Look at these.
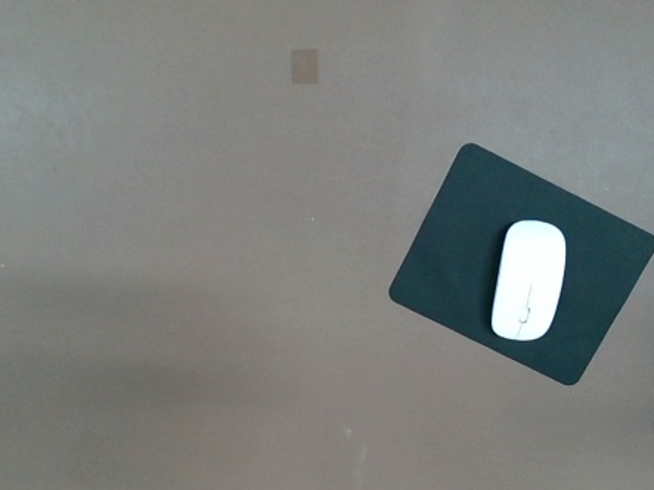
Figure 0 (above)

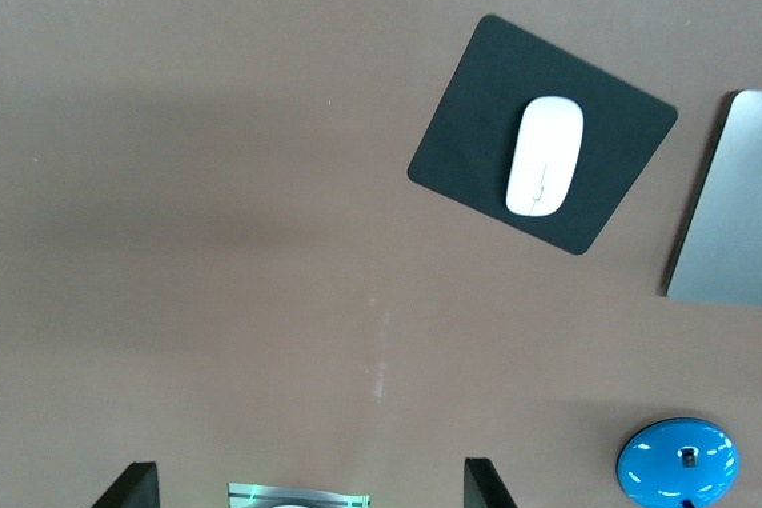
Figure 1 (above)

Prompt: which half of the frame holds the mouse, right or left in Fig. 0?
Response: right

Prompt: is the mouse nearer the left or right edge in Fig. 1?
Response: right

